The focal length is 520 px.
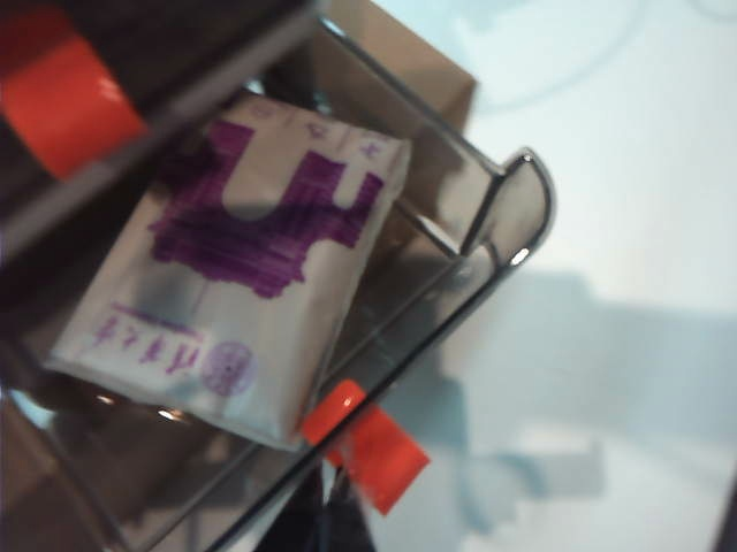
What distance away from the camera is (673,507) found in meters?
0.21

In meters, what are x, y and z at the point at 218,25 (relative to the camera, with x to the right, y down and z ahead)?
(-0.033, -0.053, 0.110)

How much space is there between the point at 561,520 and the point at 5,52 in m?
0.23

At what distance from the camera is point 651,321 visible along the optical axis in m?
0.24

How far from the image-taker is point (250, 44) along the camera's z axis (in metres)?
0.12

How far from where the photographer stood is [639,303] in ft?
0.80

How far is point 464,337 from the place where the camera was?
235 millimetres

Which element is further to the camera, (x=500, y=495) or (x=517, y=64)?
(x=517, y=64)

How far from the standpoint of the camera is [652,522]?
0.21 metres

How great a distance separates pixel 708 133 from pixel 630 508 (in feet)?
0.64

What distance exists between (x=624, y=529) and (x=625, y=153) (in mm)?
178

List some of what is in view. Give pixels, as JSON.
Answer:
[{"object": "red-orange knob", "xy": [371, 446]}]

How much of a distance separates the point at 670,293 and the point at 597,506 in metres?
0.10

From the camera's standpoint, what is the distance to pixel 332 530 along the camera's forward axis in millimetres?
79

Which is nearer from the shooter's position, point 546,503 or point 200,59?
point 200,59

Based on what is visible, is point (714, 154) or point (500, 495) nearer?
point (500, 495)

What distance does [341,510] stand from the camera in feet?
0.27

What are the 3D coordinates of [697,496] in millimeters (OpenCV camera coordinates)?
(130, 89, 214)
